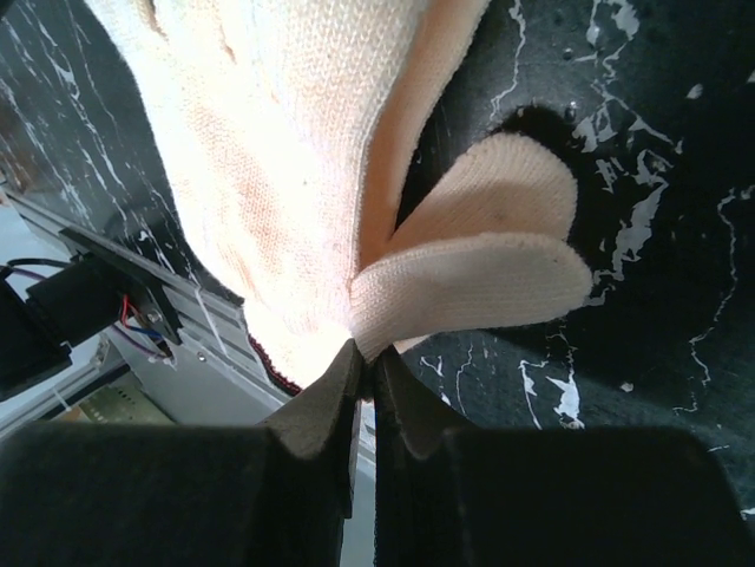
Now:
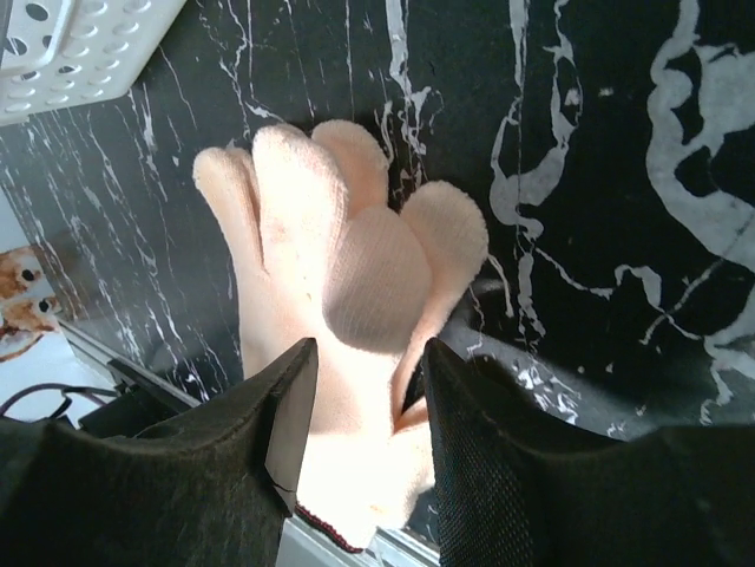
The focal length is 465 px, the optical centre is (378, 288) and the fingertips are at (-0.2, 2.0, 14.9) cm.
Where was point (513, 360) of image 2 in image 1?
[568, 104]
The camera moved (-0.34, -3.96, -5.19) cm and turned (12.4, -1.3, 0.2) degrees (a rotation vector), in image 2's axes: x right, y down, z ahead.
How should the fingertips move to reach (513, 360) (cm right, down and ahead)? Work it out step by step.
Same point in image 1: (568, 104)
Lens distortion: small
Without the rotation = (568, 104) rotated by (-12.4, 1.3, -0.2) degrees = (568, 211)
Shift in y = 211 - 360 = -149 px
Pixels from centre = 211 - 288 = -77 px
Depth = (focal length * move down - pixels from centre * move ahead) / shift = (465 * (-3.96) - (-77) * (-5.19)) / (-149) = (-1841.4 - 399.63) / (-149) = -2241.03 / (-149) = 15.0 cm
Right of the camera = (x - centre x) * depth / focal length = (513 - 378) * 15.0 / 465 = 4.4 cm
Down from the camera = (y - centre y) * depth / focal length = (360 - 288) * 15.0 / 465 = 2.3 cm
Offset = (right, down, depth) - fingertips = (4.4, 2.3, 15.0) - (-0.2, 2.0, 14.9) = (4.6, 0.3, 0.1) cm
If I closed now, would that point be between the fingertips? maybe
